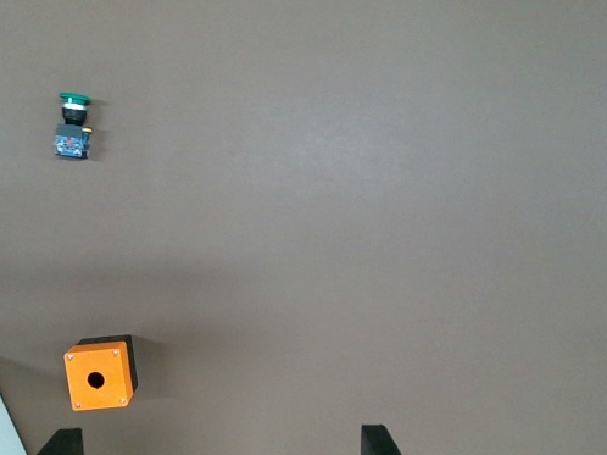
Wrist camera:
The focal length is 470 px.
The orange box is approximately 8.6 cm in width.
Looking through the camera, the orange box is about 60.0 cm away.
